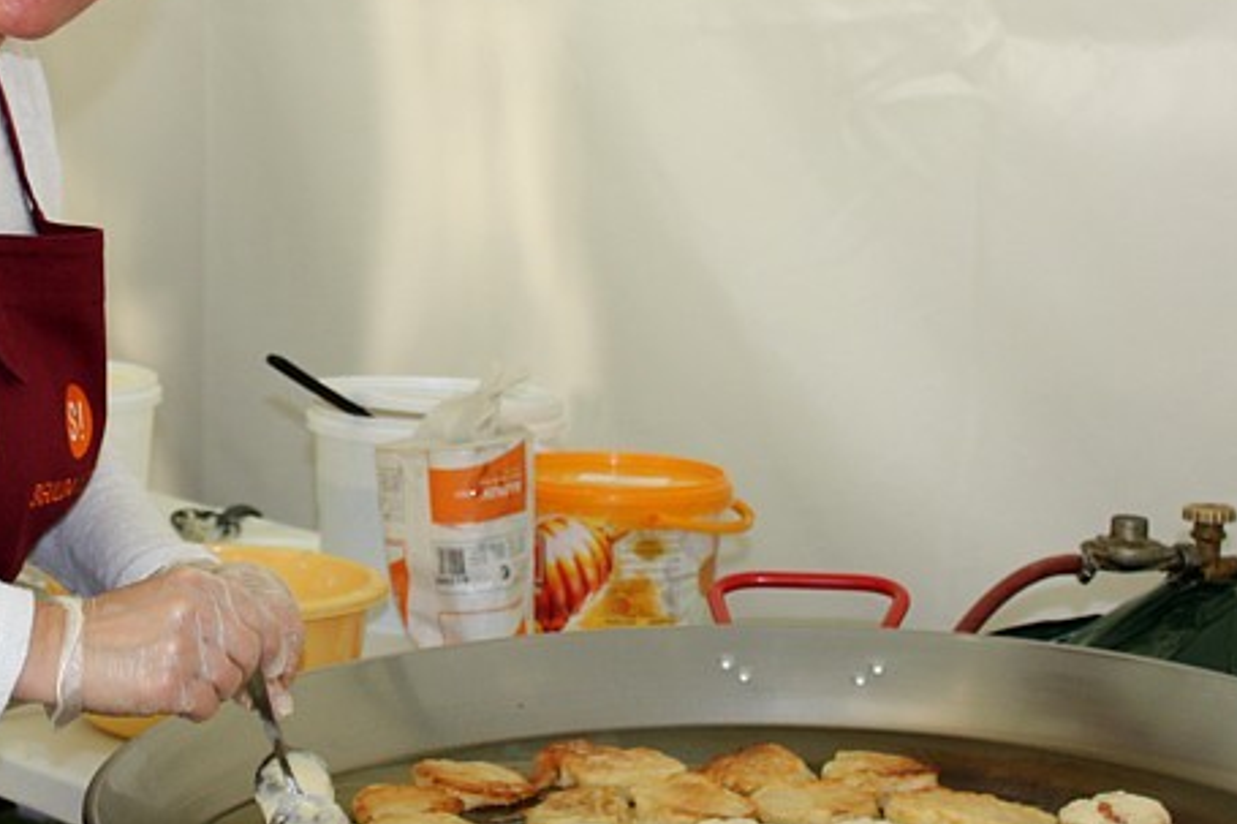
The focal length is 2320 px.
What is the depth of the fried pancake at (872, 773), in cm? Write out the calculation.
Opposite edges: (822, 767), (939, 783)
Physical size ≈ 11.3 cm
Apparent size = √((939 − 822)² + (783 − 767)²) = 118 px
Distance = focal length × physical size / apparent size = 2320 × 11.3 / 118 = 222.2 cm
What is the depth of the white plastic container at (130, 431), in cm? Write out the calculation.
Opposite edges: (134, 363), (133, 481)
Physical size ≈ 16.6 cm
Apparent size = √((134 − 133)² + (481 − 363)²) = 118 px
Distance = focal length × physical size / apparent size = 2320 × 16.6 / 118 = 326.4 cm
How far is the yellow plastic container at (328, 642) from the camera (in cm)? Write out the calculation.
Opposite edges: (88, 716), (375, 615)
Physical size ≈ 34.1 cm
Apparent size = √((375 − 88)² + (716 − 615)²) = 304 px
Distance = focal length × physical size / apparent size = 2320 × 34.1 / 304 = 260.2 cm
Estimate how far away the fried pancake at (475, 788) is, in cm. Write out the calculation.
Opposite edges: (412, 783), (541, 789)
Physical size ≈ 12.1 cm
Apparent size = √((541 − 412)² + (789 − 783)²) = 129 px
Distance = focal length × physical size / apparent size = 2320 × 12.1 / 129 = 217.6 cm
